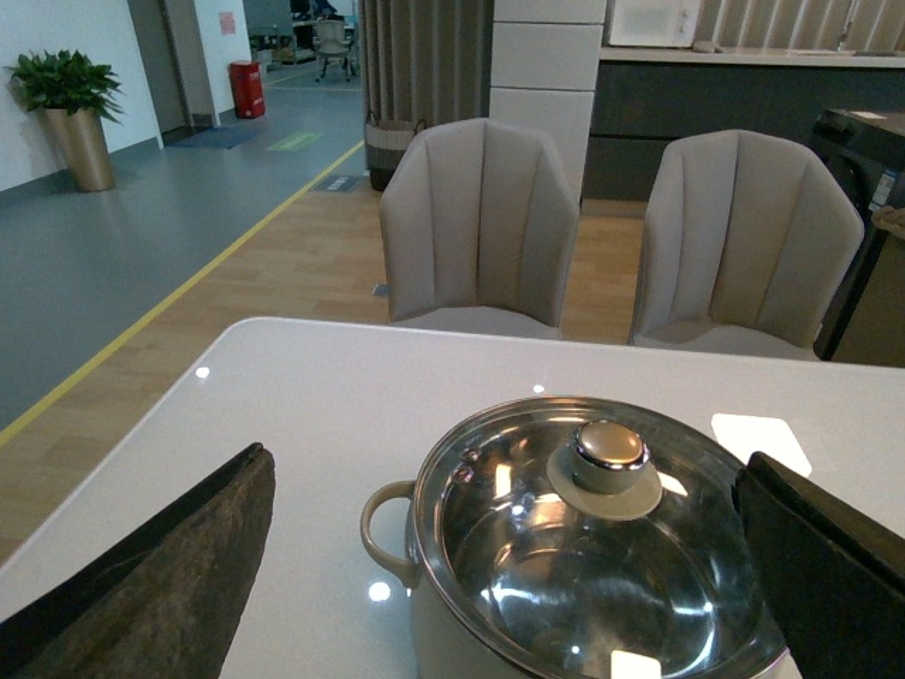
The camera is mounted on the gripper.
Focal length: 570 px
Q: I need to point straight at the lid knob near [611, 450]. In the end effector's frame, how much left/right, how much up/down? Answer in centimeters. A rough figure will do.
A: Right by 8 centimeters, down by 14 centimeters
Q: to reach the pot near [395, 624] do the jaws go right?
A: No
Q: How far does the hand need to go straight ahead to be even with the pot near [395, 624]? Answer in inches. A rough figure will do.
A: 8 inches
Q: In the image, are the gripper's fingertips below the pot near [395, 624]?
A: No
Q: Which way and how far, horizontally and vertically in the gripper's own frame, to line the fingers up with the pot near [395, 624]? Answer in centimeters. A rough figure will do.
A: Left by 5 centimeters, down by 34 centimeters
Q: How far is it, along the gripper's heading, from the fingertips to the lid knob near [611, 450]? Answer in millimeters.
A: 170 millimeters
